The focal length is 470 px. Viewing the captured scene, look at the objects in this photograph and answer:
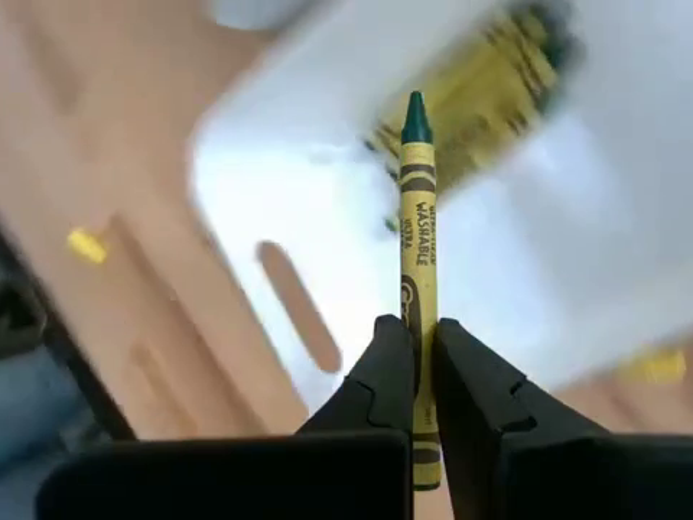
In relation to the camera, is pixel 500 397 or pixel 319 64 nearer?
pixel 500 397

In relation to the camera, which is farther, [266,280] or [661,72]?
[266,280]

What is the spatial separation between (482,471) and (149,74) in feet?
0.951

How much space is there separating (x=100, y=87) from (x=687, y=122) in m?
0.316

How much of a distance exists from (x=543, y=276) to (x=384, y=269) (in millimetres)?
74

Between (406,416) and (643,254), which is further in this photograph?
(643,254)

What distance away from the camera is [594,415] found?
0.193 meters

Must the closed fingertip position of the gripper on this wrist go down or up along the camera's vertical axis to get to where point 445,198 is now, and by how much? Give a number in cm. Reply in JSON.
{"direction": "up", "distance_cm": 4.6}

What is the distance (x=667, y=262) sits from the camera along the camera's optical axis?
0.175m

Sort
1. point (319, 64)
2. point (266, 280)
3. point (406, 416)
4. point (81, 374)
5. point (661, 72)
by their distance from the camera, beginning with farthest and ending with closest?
point (81, 374) > point (266, 280) > point (319, 64) > point (661, 72) > point (406, 416)

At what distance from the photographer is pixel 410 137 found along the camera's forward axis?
111 millimetres

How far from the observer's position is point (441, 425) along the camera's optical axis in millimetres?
89

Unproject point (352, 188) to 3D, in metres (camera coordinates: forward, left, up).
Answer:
(0.231, -0.004, 0.035)

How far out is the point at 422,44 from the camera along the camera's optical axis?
20.6 cm

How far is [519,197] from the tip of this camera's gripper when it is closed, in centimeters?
11.4

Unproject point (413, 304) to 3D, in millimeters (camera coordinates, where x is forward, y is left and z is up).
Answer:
(100, -15, -10)

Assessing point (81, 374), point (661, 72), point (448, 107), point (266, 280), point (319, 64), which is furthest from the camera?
point (81, 374)

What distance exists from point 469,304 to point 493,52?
11.0cm

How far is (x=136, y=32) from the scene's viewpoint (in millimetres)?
283

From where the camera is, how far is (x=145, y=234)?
297mm

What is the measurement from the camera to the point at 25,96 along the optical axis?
332 mm

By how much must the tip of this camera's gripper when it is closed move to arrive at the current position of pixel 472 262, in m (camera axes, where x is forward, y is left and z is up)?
(0.100, -0.037, 0.017)

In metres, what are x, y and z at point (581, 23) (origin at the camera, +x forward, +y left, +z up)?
(0.179, -0.094, 0.095)

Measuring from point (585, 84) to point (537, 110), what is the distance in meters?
0.020

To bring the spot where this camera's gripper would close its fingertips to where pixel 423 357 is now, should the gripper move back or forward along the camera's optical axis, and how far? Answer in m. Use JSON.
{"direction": "back", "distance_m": 0.026}

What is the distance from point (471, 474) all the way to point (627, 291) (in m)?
0.149

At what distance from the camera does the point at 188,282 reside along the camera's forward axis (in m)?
0.285
